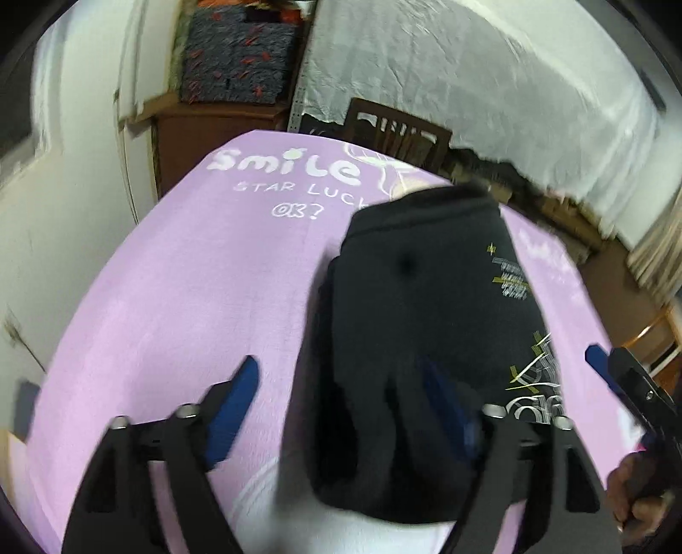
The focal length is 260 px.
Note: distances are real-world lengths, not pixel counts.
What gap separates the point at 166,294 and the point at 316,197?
0.214 metres

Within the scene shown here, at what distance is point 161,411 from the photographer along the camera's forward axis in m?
0.119

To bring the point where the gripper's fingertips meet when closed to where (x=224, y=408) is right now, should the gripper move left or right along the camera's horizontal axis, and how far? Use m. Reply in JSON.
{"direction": "left", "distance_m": 0.040}

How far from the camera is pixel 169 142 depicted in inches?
32.08

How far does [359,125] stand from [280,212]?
68.2 centimetres

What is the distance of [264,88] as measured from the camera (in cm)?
80.5

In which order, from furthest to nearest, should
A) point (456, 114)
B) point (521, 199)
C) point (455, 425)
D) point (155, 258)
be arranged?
point (521, 199)
point (456, 114)
point (155, 258)
point (455, 425)

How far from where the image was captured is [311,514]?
10.6 cm

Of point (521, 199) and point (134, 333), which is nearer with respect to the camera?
point (134, 333)

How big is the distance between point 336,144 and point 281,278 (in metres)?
0.357

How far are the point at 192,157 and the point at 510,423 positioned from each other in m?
1.231

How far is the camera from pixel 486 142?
804 mm

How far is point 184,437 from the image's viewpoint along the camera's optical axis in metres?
0.060

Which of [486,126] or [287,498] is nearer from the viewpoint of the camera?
[287,498]

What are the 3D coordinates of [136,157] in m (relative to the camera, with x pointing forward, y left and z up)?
(0.765, 0.891, 0.579)

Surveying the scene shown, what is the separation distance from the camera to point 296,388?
15.9 cm

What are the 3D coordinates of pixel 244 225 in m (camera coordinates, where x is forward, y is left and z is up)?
(0.249, 0.099, 0.067)

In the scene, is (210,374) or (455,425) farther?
(210,374)

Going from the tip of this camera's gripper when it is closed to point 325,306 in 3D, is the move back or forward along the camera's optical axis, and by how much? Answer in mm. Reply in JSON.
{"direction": "forward", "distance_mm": 79}

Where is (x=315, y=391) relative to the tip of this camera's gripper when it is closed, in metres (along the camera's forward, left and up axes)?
(0.030, 0.017, -0.031)

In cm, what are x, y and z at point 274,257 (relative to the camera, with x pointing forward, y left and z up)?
(23.1, 6.1, 3.0)

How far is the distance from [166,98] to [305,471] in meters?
1.311

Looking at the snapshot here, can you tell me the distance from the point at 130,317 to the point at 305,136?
438 millimetres

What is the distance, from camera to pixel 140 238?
7.84 inches

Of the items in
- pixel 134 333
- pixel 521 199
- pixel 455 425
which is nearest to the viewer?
pixel 455 425

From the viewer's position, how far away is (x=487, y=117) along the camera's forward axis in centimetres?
71.9

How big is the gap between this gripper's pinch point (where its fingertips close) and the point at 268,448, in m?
0.071
